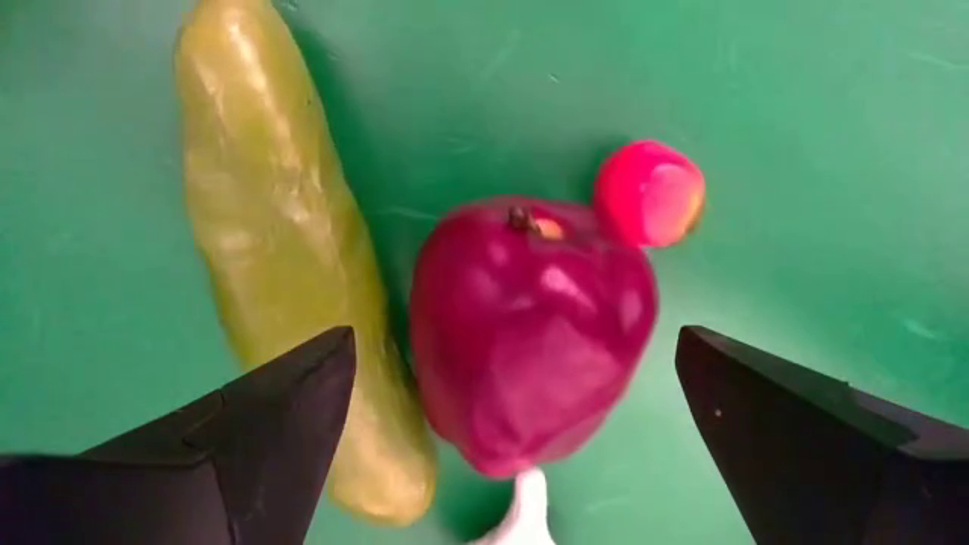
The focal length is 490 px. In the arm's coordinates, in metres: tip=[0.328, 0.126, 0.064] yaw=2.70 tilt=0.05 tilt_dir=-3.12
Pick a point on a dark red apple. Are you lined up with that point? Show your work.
Dark red apple: at (529, 333)
Going straight down, the gripper lands at: (527, 339)
Gap right in the image ≈ 0.000 m
Gap up in the image ≈ 0.001 m
Image right, in the arm's axes = (cos(yaw), sin(yaw)) = (cos(2.70), sin(2.70)) = (-0.904, 0.427)
Image up, in the arm's axes = (-sin(yaw), cos(yaw)) = (-0.427, -0.904)
Move = gap right × image right + gap up × image up = 0.000 × (-0.904, 0.427) + 0.001 × (-0.427, -0.904) = (0.000, -0.001) m
Target = tip + move = (0.328, 0.126) + (0.000, -0.001) = (0.328, 0.125) m
Distance to move = √(0.000² + (-0.001)²) = 0.001 m
Lined up (within 0.02 m)? 0.001 < 0.02, so yes
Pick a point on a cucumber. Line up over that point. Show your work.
Cucumber: at (295, 241)
Going straight down, the gripper lands at: (527, 339)
Gap right in the image ≈ -0.057 m
Gap up in the image ≈ 0.018 m
Image right, in the arm's axes = (cos(yaw), sin(yaw)) = (cos(2.70), sin(2.70)) = (-0.904, 0.427)
Image up, in the arm's axes = (-sin(yaw), cos(yaw)) = (-0.427, -0.904)
Move = gap right × image right + gap up × image up = -0.057 × (-0.904, 0.427) + 0.018 × (-0.427, -0.904) = (0.044, -0.041) m
Target = tip + move = (0.328, 0.126) + (0.044, -0.041) = (0.372, 0.085) m
Distance to move = √(0.044² + (-0.041)²) = 0.060 m
Lined up to begin with (within 0.02 m)? 0.060 ≥ 0.02, so no
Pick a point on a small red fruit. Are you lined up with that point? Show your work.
Small red fruit: at (648, 193)
Going straight down, the gripper lands at: (527, 339)
Gap right in the image ≈ 0.040 m
Gap up in the image ≈ 0.027 m
Image right, in the arm's axes = (cos(yaw), sin(yaw)) = (cos(2.70), sin(2.70)) = (-0.904, 0.427)
Image up, in the arm's axes = (-sin(yaw), cos(yaw)) = (-0.427, -0.904)
Move = gap right × image right + gap up × image up = 0.040 × (-0.904, 0.427) + 0.027 × (-0.427, -0.904) = (-0.048, -0.007) m
Target = tip + move = (0.328, 0.126) + (-0.048, -0.007) = (0.280, 0.119) m
Distance to move = √((-0.048)² + (-0.007)²) = 0.049 m
Lined up (within 0.02 m)? 0.049 ≥ 0.02, so no
